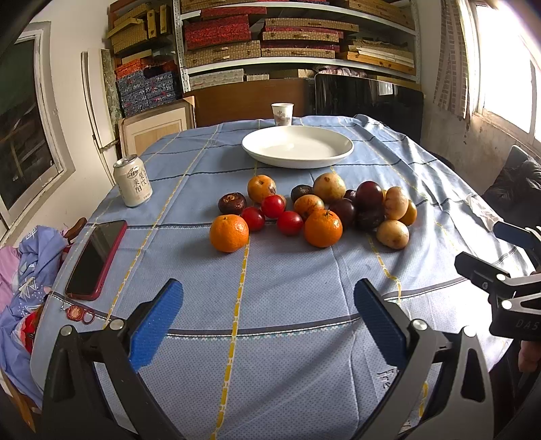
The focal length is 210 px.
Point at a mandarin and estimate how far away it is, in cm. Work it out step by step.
Pixel: (229, 233)
Edge pixels: (209, 233), (249, 233)
Size in pixels = 249 − 209 = 40 px
True size ≈ 4.6 cm
Distance from the camera = focal length × true size ÷ size in pixels = 210 × 4.6 ÷ 40 = 24.1 cm
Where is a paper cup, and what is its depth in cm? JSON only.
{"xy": [282, 114], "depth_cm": 60.4}
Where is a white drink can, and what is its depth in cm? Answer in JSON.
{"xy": [133, 181], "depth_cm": 31.6}
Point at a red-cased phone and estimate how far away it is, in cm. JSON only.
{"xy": [96, 259], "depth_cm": 23.3}
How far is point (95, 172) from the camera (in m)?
1.067
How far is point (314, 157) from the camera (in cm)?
43.5
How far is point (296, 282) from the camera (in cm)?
20.2
